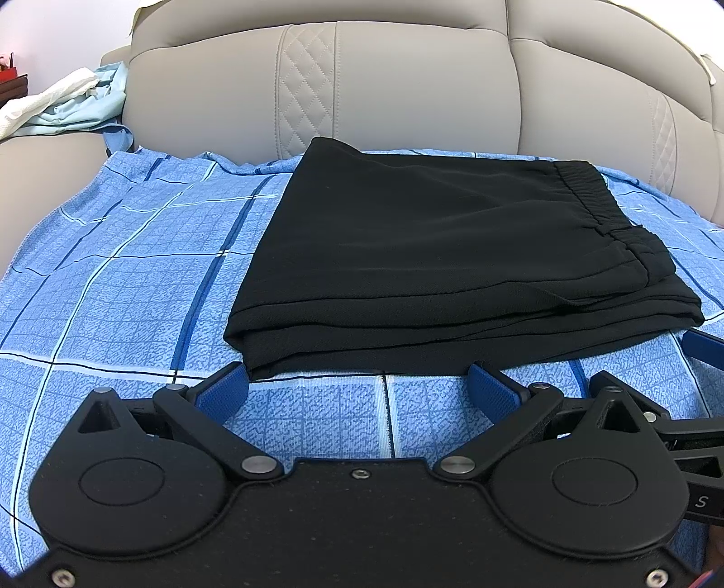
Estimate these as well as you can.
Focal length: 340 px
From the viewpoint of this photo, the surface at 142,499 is 1.6 in away.
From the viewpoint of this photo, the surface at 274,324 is 5.8 in away.
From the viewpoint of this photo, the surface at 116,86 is 16.7 in away.
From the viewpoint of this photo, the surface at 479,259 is 6.8 in away.
